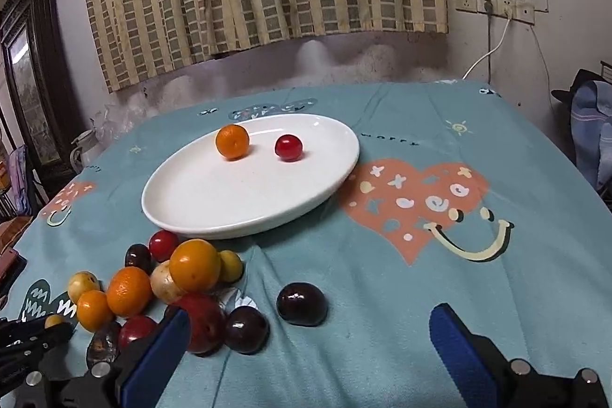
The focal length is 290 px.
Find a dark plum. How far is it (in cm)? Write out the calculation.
Pixel: (302, 304)
Endpoints: (276, 301), (329, 307)
Size in pixels = √((329 − 276)² + (307 − 301)²) = 53 px
Real size ≈ 3.4 cm
Distance from the camera = focal length × real size ÷ size in pixels = 290 × 3.4 ÷ 53 = 18.6 cm
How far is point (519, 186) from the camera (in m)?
0.240
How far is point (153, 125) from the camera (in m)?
0.614
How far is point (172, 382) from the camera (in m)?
0.158
